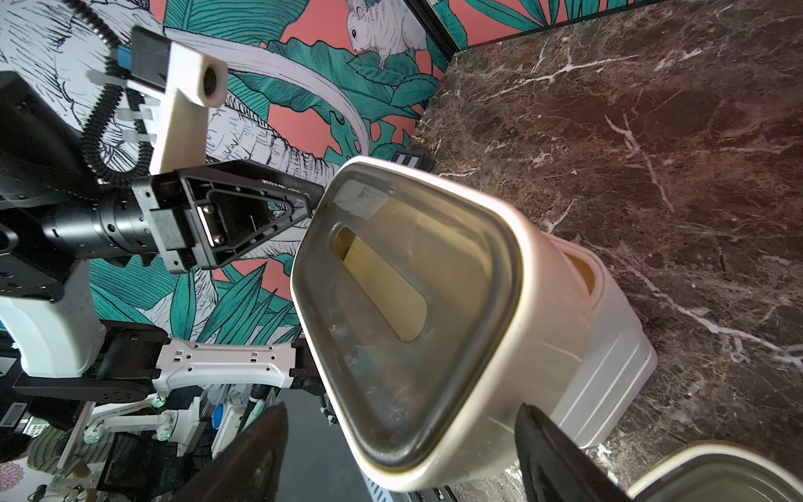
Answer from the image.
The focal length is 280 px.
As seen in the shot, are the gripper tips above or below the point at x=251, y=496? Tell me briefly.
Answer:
The gripper tips appear above the point at x=251, y=496 in the shot.
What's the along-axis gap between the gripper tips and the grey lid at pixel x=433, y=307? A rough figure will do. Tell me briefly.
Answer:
Estimated 4 centimeters.
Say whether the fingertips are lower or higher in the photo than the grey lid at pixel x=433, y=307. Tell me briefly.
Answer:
In the photo, the fingertips appear lower than the grey lid at pixel x=433, y=307.
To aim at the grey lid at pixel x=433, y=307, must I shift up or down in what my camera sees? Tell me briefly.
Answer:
Up, toward the grey lid at pixel x=433, y=307.
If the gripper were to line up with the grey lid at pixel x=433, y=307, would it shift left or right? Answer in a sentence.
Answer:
For the grey lid at pixel x=433, y=307, it's right.
